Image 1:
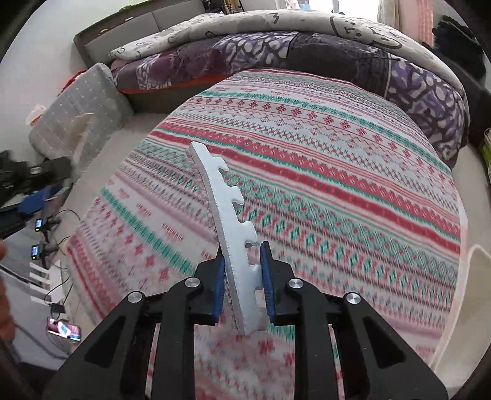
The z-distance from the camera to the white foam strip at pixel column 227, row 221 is 11.3cm.
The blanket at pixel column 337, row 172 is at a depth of 22.5cm.
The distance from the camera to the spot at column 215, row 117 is 33.5cm.
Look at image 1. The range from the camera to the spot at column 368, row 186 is 20.4cm.
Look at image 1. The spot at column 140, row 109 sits 101.4cm from the camera.
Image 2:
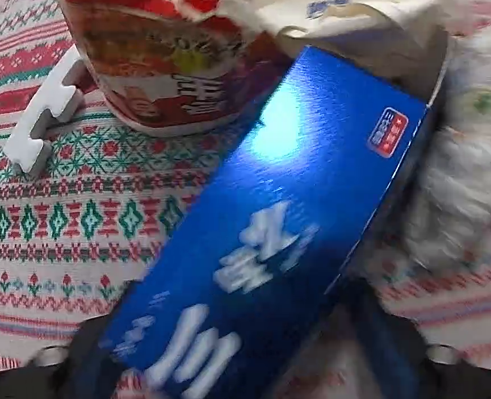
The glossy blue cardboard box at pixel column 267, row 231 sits 8.3cm from the camera.
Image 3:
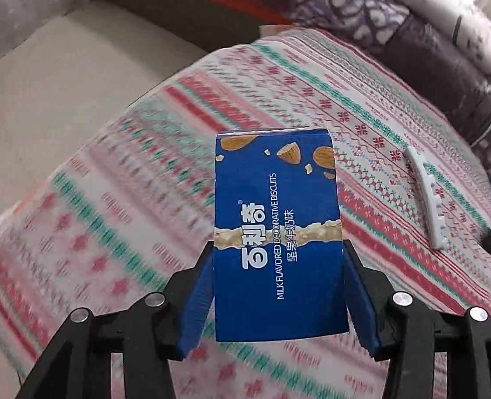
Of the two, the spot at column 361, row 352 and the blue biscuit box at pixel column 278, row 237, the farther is the spot at column 361, row 352.
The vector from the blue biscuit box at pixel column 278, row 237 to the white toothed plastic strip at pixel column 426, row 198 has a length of 26.9cm.
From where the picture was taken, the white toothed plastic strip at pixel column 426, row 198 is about 27.8cm away.
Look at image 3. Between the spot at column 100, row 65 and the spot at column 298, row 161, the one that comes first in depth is the spot at column 298, row 161.
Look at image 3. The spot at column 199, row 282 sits 9.4cm from the camera.
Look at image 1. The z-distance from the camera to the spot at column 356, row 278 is 15.8cm.
